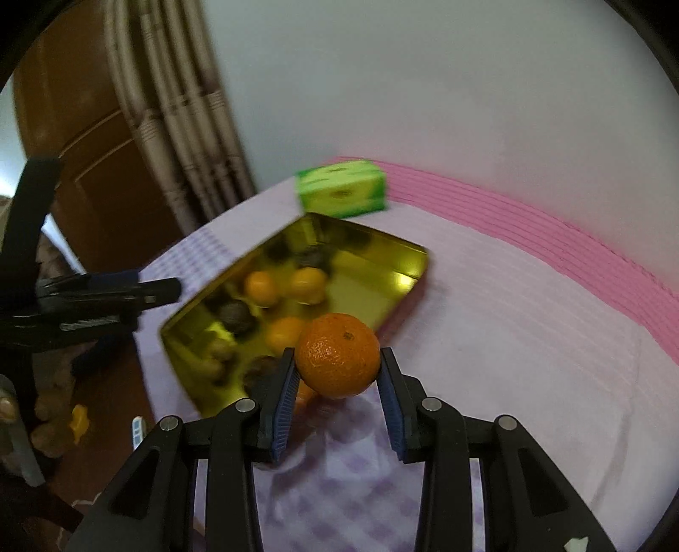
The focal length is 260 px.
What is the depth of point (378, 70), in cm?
38.8
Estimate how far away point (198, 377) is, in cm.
23.3
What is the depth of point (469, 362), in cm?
20.1
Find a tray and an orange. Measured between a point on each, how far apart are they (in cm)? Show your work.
Tray: at (378, 271), depth ~ 29.2 cm
Orange: at (338, 349), depth ~ 10.3 cm
Gap in the image plane ~ 6.3 cm
Depth gap = 29.2 - 10.3 = 18.9 cm
Distance = sqrt(gap in the image plane**2 + depth gap**2) = sqrt(6.3**2 + 18.9**2) = 19.9 cm
